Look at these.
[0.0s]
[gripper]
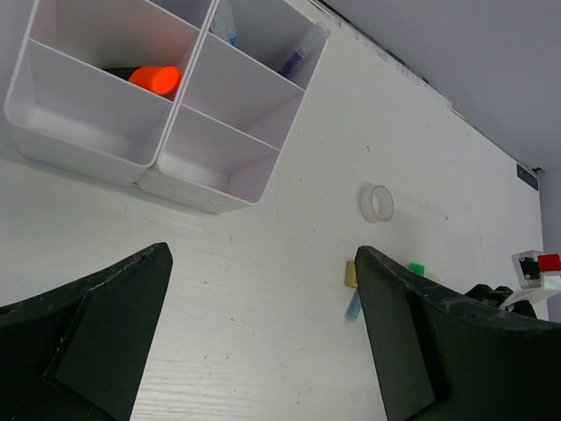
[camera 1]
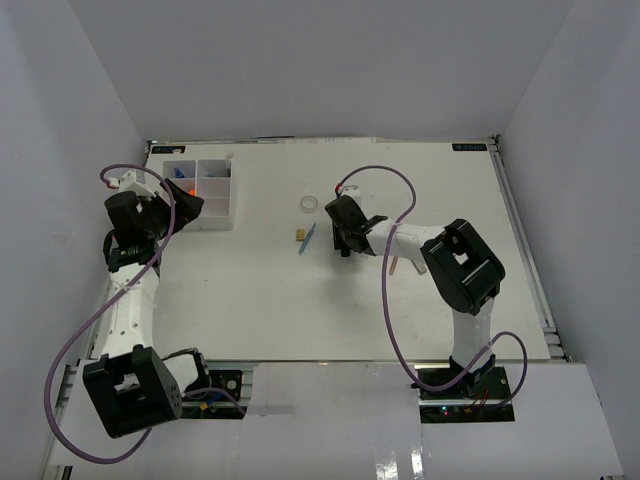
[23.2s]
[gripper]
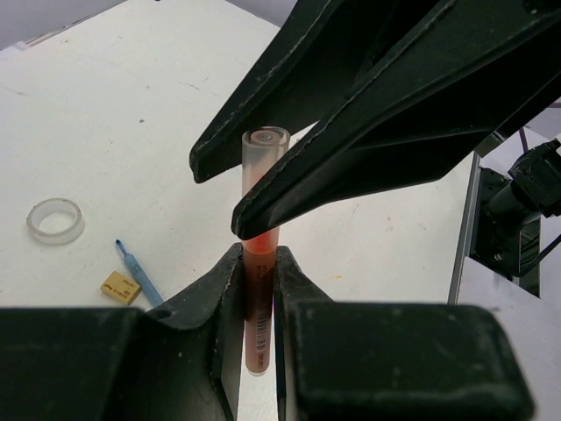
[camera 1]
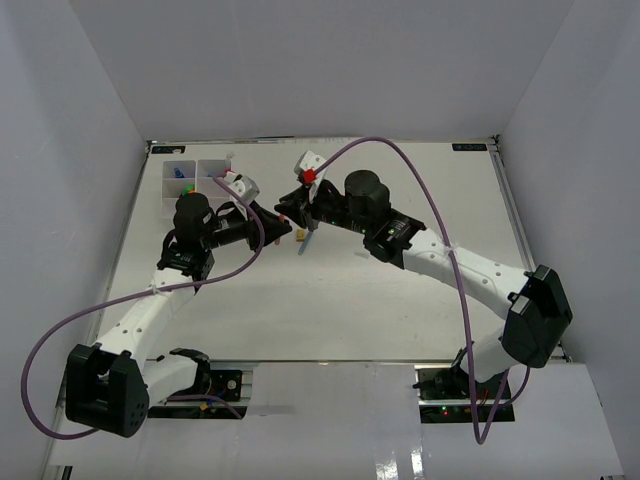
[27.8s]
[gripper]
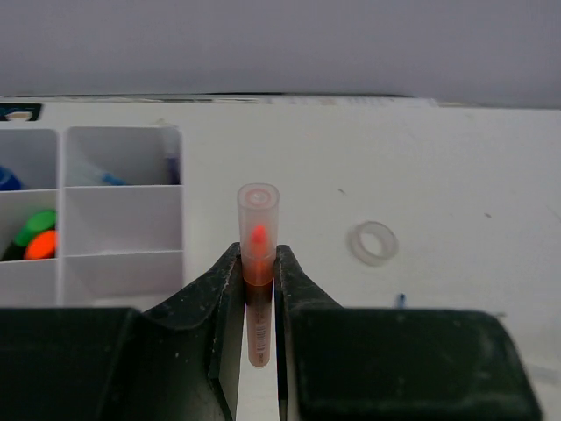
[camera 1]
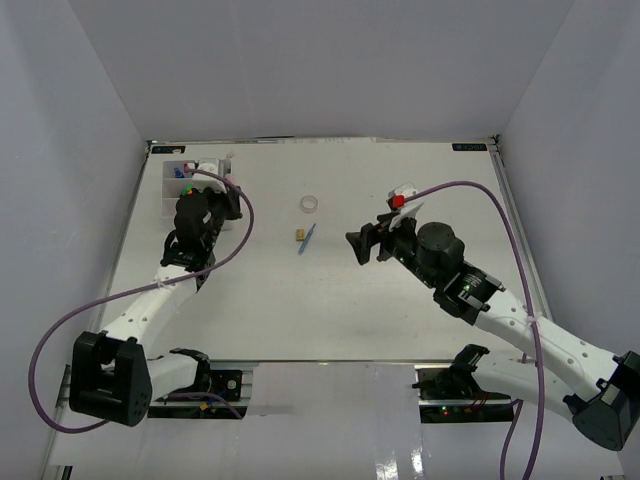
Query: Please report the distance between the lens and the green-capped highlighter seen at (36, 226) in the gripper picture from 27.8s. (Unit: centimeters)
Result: It's 27.5 centimetres away.
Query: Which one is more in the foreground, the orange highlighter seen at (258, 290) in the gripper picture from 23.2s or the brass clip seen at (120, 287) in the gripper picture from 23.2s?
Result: The orange highlighter.
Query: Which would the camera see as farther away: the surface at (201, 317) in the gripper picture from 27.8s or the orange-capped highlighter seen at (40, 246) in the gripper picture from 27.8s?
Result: The farther one is the orange-capped highlighter seen at (40, 246) in the gripper picture from 27.8s.
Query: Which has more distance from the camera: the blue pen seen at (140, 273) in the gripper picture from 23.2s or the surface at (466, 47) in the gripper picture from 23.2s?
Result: The blue pen seen at (140, 273) in the gripper picture from 23.2s is further away.
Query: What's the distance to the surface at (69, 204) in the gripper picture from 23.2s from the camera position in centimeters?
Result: Looks like 37.3 centimetres.
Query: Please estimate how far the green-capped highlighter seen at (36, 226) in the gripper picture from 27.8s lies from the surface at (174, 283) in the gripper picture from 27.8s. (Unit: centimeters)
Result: I get 12.7 centimetres.
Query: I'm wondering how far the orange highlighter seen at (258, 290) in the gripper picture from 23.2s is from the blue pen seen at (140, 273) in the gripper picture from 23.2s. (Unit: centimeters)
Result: I'd say 27.6 centimetres.
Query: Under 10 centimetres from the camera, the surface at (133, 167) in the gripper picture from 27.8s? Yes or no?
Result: no
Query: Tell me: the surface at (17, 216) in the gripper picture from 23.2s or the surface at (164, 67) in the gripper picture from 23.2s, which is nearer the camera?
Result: The surface at (17, 216) in the gripper picture from 23.2s, by the look of it.
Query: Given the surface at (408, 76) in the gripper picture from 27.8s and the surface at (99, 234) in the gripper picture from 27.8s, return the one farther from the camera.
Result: The surface at (408, 76) in the gripper picture from 27.8s is the more distant one.
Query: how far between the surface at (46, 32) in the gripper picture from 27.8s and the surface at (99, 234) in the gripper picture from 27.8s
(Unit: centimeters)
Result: Straight line: 29.7 centimetres.
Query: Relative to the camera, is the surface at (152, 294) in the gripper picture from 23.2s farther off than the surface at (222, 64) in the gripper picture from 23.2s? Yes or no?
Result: no
